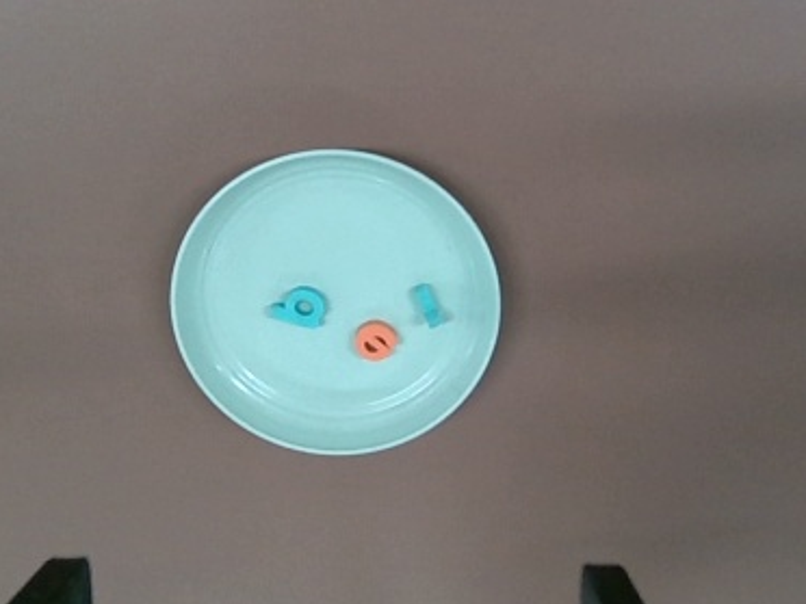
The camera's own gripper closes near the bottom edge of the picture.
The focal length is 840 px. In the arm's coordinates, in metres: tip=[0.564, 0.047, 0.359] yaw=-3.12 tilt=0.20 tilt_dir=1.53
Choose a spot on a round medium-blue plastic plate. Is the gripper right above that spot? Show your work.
Round medium-blue plastic plate: pixel (354, 226)
Where the gripper would land: (381, 193)
Error right in the picture ≈ -0.016 m
Error up in the picture ≈ -0.021 m
Picture right, in the arm's axes = (cos(yaw), sin(yaw)) = (cos(-3.12), sin(-3.12)) = (-1.000, -0.022)
Picture up, in the arm's axes = (-sin(yaw), cos(yaw)) = (0.022, -1.000)
Move = error right × picture right + error up × picture up = -0.016 × (-1.000, -0.022) + (-0.021) × (0.022, -1.000) = (0.016, 0.021) m
New position = tip + move = (0.564, 0.047) + (0.016, 0.021) = (0.580, 0.068) m
Length of the move = √(0.016² + 0.021²) = 0.026 m
Lined up (within 0.02 m)? 0.026 ≥ 0.02, so no
